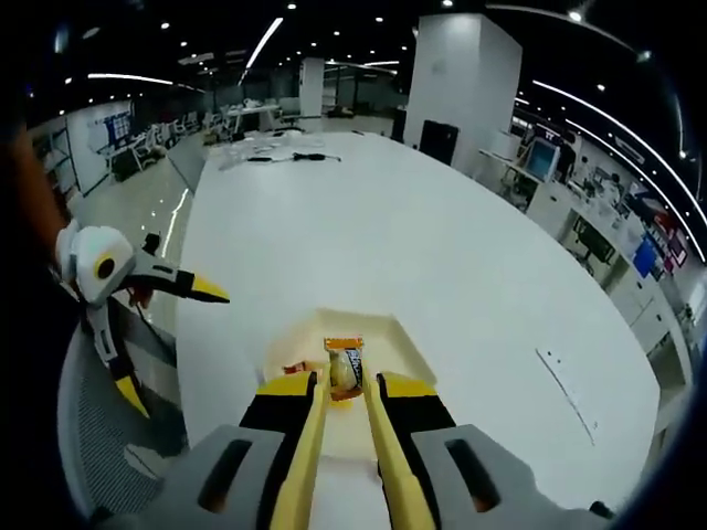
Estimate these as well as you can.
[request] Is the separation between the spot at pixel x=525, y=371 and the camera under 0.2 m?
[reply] No
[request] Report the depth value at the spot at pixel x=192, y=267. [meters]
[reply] 0.412 m
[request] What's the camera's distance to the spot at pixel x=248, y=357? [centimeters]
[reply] 29.8 cm
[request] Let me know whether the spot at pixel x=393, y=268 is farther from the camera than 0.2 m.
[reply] Yes
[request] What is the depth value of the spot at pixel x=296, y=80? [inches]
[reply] 169.1 in
